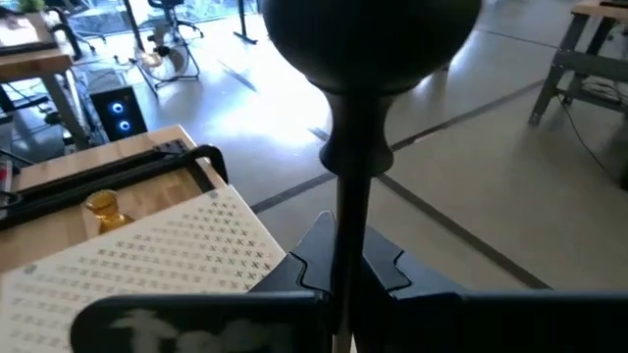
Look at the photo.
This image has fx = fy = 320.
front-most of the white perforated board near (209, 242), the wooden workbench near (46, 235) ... white perforated board
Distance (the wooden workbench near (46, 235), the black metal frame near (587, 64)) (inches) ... 104.9
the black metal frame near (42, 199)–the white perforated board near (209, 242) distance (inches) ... 17.1
